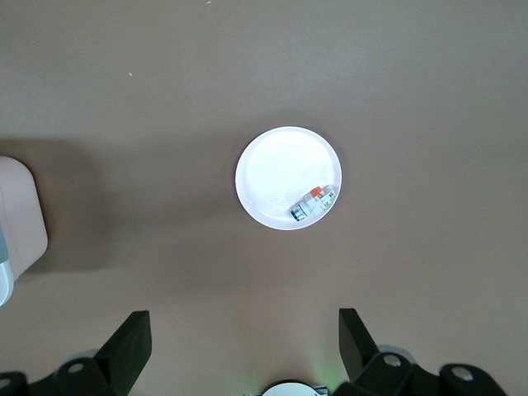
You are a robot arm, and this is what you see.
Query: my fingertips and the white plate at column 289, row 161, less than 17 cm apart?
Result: No.
